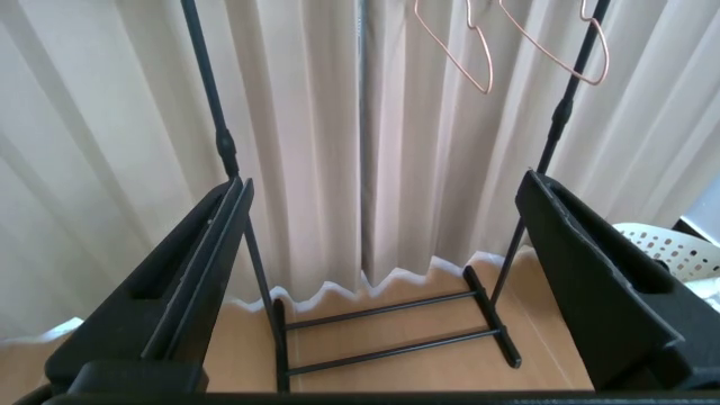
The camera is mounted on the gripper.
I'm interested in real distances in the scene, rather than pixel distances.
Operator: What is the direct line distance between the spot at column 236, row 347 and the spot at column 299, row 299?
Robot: 27 centimeters
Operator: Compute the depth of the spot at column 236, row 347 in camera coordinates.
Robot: 128 centimeters
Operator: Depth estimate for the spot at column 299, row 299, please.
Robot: 136 centimeters
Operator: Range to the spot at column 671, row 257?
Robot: 123 centimeters
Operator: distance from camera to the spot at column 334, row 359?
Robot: 124 centimeters
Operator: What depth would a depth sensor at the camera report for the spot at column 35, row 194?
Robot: 93 centimeters
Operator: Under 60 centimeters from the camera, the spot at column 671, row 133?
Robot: no
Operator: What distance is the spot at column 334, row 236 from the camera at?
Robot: 124 centimeters
